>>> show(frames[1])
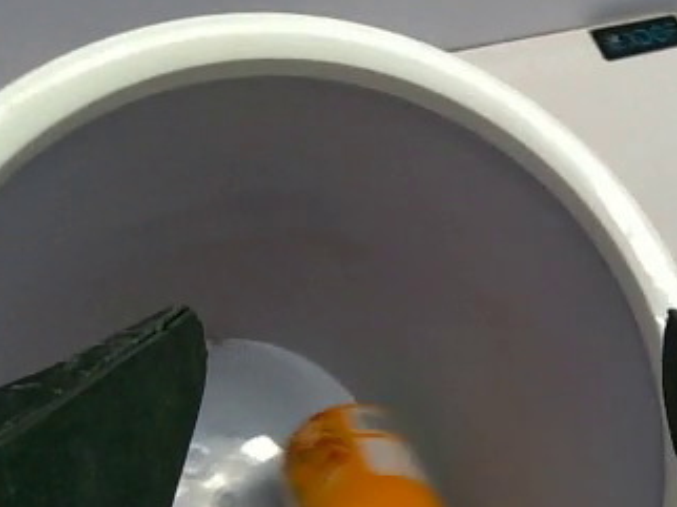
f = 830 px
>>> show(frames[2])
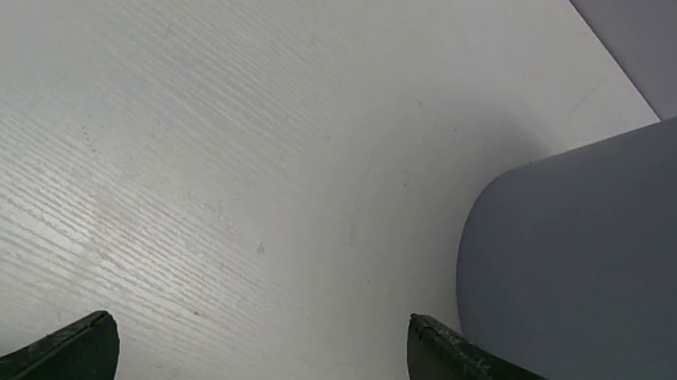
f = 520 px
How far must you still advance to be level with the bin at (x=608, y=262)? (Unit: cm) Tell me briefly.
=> 9.8 cm in the pointing direction.
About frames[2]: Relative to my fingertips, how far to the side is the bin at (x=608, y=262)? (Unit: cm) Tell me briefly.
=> Best guess: 18.3 cm to the right.
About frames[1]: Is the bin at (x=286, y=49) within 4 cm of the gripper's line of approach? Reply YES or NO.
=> NO
